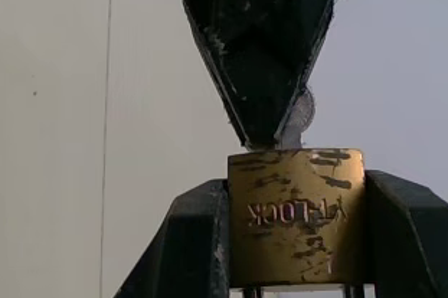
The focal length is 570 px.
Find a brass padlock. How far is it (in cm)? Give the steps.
Position in the image: (294, 216)
Endpoints: (295, 148), (299, 284)
Apparent size = √((299 - 295)² + (284 - 148)²) = 136 px
Physical size ≈ 2.2 cm
Distance = focal length × physical size / apparent size = 570 × 2.2 / 136 = 9.2 cm
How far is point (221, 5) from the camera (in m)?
0.10
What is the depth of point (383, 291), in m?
0.09
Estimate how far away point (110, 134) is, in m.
0.36
